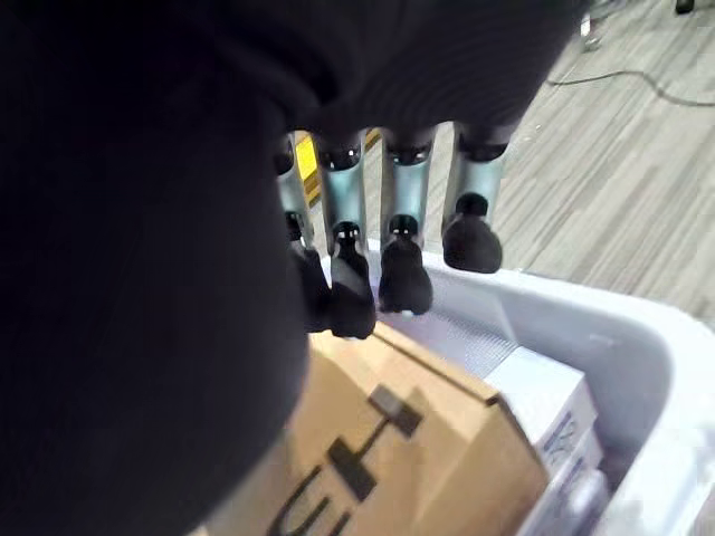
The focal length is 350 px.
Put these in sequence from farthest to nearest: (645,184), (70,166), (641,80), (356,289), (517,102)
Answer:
1. (641,80)
2. (645,184)
3. (356,289)
4. (517,102)
5. (70,166)

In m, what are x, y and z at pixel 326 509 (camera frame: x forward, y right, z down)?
(0.161, -0.006, 0.102)

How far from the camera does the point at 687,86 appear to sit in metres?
0.884

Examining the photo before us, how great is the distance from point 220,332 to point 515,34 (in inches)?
2.98

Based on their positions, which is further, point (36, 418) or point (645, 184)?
point (645, 184)

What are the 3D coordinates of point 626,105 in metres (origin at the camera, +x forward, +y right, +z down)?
(0.954, 0.775, -0.486)

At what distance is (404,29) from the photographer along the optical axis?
60 mm

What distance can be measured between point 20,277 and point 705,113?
1.246 metres

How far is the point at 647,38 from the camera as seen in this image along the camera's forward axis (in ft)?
3.555

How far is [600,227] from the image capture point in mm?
770

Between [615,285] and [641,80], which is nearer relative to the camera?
[615,285]

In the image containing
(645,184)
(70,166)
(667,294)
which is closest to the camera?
(70,166)

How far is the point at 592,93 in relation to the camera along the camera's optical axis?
1.053 meters

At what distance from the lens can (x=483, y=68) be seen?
0.228ft

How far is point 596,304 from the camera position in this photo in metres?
0.244

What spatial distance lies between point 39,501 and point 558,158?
116.7 centimetres

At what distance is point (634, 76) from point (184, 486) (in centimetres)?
143.3

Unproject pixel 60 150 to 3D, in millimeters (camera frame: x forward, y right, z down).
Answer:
(48, -38, -18)

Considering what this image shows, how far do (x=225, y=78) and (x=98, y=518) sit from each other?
0.255ft

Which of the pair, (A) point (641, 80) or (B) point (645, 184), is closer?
(B) point (645, 184)

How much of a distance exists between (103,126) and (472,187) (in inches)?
3.89

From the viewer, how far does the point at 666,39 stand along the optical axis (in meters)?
1.033

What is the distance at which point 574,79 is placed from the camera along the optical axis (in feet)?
3.737
